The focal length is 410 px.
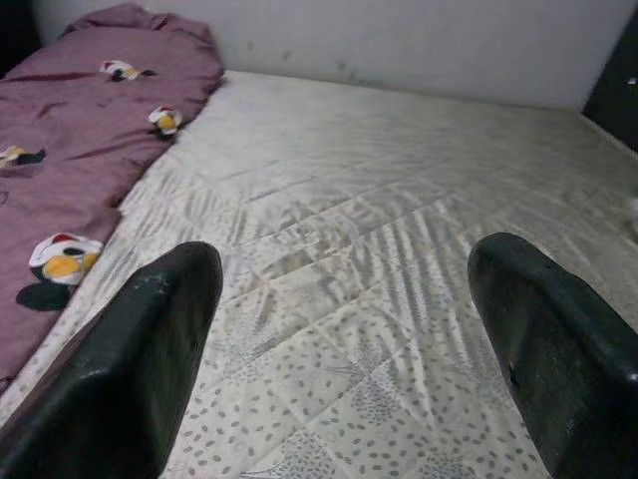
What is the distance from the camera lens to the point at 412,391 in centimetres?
46.6

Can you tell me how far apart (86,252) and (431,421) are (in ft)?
1.643

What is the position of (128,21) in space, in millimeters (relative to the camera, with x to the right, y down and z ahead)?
(-578, -649, 1206)

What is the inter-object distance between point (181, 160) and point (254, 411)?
574mm

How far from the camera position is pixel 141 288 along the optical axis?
7.2 centimetres

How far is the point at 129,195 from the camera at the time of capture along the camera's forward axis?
715 millimetres

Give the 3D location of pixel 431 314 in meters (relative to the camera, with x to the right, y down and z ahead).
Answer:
(0.150, 0.103, 0.566)

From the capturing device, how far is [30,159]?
2.362 ft

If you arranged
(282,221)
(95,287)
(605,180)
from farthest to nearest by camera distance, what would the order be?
(605,180) → (282,221) → (95,287)

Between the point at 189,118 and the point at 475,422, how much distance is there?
87.6 centimetres

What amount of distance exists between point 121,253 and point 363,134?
0.667m

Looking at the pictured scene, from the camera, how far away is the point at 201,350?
92 mm

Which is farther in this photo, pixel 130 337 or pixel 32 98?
pixel 32 98

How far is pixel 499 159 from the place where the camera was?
102.3cm

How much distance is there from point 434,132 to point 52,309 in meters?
0.968

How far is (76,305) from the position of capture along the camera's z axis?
20.26 inches

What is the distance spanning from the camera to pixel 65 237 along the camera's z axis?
0.576 metres

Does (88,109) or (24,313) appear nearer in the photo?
(24,313)

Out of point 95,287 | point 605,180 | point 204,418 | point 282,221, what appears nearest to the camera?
point 204,418

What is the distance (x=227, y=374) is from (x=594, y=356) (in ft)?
1.462

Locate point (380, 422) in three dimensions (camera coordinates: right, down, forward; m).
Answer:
(0.061, 0.193, 0.433)

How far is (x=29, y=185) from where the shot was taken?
655 mm
